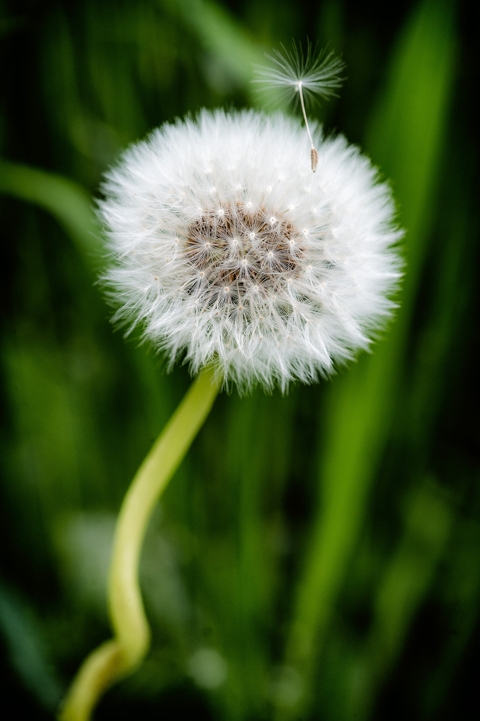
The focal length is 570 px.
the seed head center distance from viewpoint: 85 mm
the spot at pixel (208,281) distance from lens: 88 mm
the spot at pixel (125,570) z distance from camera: 84 mm
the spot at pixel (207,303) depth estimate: 88 mm
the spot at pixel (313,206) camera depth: 88 mm
